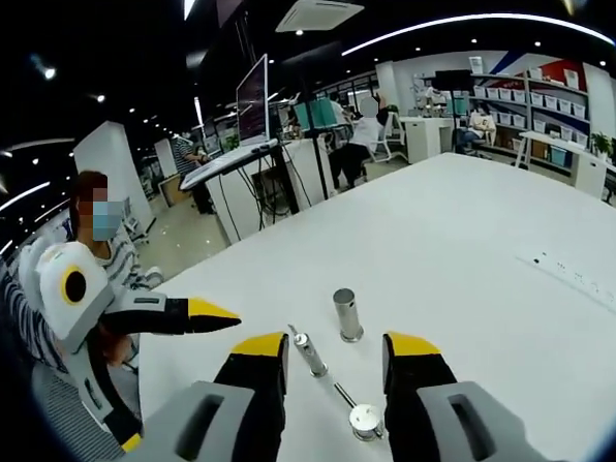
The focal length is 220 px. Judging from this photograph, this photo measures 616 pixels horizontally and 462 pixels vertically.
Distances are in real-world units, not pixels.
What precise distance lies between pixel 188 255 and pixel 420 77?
611.9cm

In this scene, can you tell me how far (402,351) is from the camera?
0.250 feet

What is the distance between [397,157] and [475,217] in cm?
362.7

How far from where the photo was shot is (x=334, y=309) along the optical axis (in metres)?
0.254

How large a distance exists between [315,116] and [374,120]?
3.360 feet

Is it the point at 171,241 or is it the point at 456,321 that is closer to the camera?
the point at 456,321

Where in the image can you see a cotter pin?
[343, 395]

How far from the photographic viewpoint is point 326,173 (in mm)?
2155

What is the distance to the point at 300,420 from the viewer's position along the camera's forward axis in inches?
5.60

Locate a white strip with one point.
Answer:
(574, 275)

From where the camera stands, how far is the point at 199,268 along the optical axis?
417 millimetres

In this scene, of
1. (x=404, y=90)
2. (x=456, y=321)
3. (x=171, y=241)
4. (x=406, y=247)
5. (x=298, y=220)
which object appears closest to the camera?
(x=456, y=321)

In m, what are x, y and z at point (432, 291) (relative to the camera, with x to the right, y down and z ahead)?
(0.154, 0.075, 0.233)

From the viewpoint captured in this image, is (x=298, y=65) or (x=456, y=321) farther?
(x=298, y=65)

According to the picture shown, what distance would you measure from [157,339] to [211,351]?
123 mm

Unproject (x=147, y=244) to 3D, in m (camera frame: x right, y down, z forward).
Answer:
(-2.675, 0.194, 2.911)

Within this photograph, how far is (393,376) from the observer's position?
0.064 meters

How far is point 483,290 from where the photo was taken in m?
0.203

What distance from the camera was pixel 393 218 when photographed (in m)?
0.406
